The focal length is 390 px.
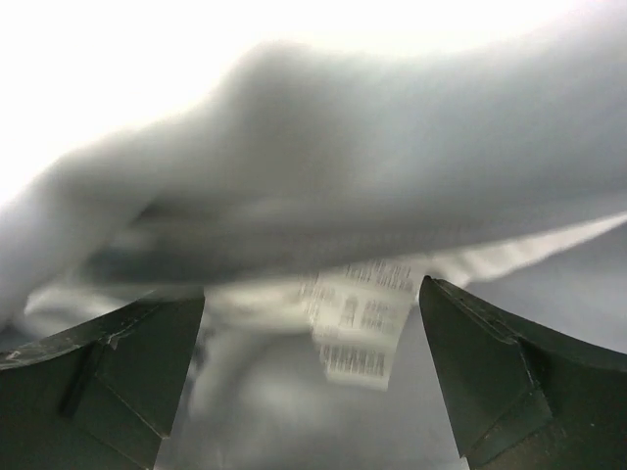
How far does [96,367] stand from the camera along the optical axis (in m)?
0.08

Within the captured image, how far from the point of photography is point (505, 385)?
0.09 meters

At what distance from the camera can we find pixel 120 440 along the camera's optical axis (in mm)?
90

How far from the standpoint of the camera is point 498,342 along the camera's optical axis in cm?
8.9

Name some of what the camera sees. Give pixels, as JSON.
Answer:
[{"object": "printed label", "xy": [358, 328]}]

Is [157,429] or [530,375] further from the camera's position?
[157,429]

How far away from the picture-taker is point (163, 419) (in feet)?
0.38

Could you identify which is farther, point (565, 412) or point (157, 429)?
point (157, 429)

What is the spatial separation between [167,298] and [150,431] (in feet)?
0.12

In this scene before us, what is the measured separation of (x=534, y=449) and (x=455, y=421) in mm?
43

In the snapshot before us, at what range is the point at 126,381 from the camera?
0.09 metres

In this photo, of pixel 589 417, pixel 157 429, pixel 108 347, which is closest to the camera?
pixel 589 417

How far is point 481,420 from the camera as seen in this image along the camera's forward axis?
9.9cm

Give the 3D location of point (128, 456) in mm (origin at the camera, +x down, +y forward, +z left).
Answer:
(55, 93, 45)

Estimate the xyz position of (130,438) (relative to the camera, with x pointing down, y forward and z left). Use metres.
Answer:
(0.051, 0.094, 0.045)

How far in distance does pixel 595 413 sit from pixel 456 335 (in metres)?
0.06

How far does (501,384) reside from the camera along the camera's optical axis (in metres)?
0.09

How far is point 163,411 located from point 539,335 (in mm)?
105
